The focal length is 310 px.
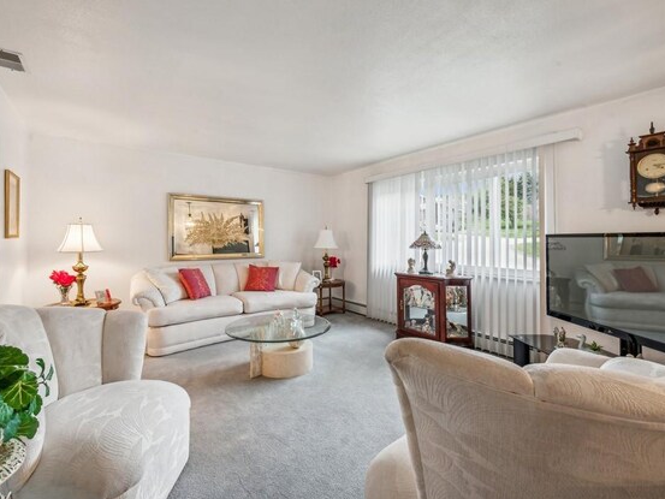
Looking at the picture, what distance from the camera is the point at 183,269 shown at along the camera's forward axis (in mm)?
3880

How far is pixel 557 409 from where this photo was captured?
1.97 feet

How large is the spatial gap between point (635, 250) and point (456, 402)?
7.79 feet

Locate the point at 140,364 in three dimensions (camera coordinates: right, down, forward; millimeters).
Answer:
(-1056, 631, 1664)

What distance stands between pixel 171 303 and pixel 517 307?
3755mm

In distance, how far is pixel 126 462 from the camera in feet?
3.63

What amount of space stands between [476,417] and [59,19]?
8.31ft

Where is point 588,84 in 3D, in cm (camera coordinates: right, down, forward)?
(192, -124, 239)

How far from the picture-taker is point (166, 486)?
140 cm

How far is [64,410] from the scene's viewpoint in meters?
1.28

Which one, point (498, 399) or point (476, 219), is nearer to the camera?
point (498, 399)

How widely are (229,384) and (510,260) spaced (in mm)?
2982

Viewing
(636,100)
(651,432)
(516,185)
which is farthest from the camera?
(516,185)

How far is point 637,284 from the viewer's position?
2.19 meters

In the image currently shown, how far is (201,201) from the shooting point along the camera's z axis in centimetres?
439

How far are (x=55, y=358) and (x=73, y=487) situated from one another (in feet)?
2.16

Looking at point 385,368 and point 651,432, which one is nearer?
point 651,432

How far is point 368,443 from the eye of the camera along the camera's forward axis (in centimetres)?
188

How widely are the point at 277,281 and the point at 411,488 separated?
377 cm

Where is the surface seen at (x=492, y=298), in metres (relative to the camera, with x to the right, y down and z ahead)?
(1.74, 0.54, 3.45)

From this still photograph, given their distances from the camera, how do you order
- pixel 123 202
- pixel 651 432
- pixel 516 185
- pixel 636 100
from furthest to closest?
pixel 123 202, pixel 516 185, pixel 636 100, pixel 651 432

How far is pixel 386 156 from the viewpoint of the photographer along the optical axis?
439 cm

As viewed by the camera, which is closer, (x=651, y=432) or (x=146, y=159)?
(x=651, y=432)
